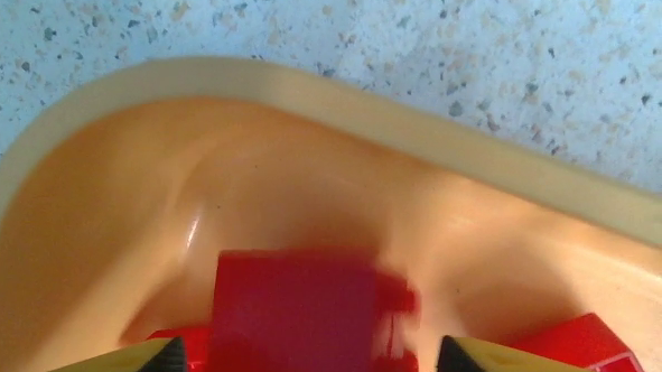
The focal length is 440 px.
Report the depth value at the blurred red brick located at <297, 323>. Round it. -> I'd estimate 0.11 m.
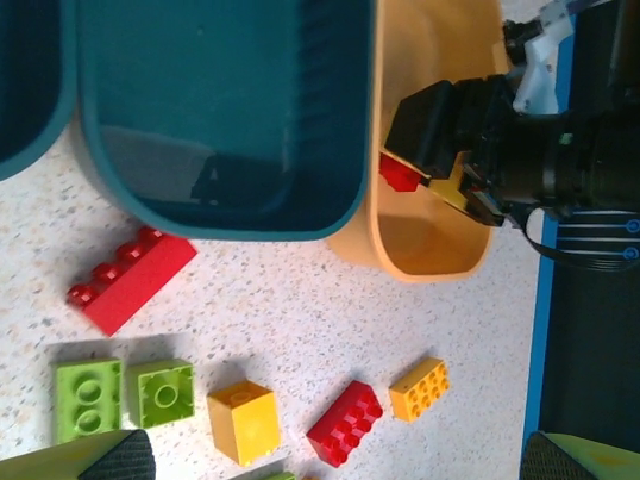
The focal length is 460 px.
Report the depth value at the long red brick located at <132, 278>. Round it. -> I'd estimate 0.23 m.
